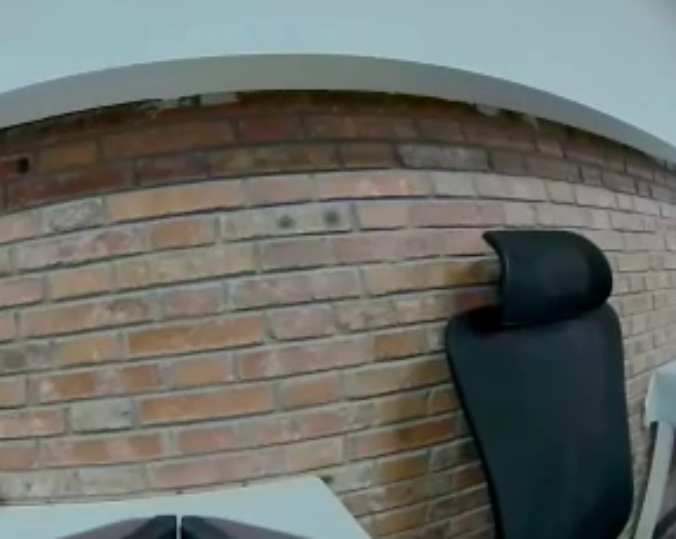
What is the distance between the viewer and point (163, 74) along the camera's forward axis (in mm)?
462

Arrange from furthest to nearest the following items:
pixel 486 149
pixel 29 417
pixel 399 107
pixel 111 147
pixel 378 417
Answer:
pixel 486 149
pixel 399 107
pixel 378 417
pixel 111 147
pixel 29 417

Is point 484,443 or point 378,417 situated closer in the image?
point 484,443

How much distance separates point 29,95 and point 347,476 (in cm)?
81.8

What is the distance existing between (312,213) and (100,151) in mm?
376

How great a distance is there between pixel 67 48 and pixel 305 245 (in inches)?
19.03

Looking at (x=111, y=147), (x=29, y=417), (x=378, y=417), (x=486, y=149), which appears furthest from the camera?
(x=486, y=149)

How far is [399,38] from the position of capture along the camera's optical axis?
595 millimetres

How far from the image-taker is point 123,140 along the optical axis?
51.9 centimetres

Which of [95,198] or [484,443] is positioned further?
[484,443]

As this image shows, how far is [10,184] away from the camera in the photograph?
0.429 meters

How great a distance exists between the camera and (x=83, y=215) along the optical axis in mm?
476

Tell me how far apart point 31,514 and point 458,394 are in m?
0.726

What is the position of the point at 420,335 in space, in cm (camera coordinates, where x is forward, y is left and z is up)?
(68.2, -15.3, -11.6)

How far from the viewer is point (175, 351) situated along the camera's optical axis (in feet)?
1.663

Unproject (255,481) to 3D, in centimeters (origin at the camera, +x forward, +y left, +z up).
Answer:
(53.0, 11.7, -35.5)

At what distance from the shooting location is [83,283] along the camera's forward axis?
46.2 cm

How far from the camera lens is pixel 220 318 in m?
0.543

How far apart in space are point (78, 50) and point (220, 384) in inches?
22.09

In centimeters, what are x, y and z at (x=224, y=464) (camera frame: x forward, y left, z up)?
(51.3, 16.7, -32.2)

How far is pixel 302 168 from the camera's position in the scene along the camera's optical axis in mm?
635

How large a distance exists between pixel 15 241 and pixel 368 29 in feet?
2.225

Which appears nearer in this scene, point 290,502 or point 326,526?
point 326,526
